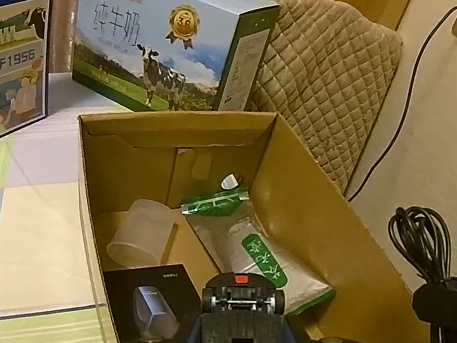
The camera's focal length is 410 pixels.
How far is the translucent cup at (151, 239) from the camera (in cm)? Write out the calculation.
Real size: about 5.6 cm
Endpoints: (119, 223), (169, 248)
Apparent size = sqrt((169 - 119)^2 + (248 - 223)^2) = 56 px
Depth = focal length * real size / apparent size = 410 * 5.6 / 56 = 41.0 cm
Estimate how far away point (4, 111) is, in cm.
44.9
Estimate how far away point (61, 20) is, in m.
1.149
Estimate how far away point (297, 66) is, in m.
0.717
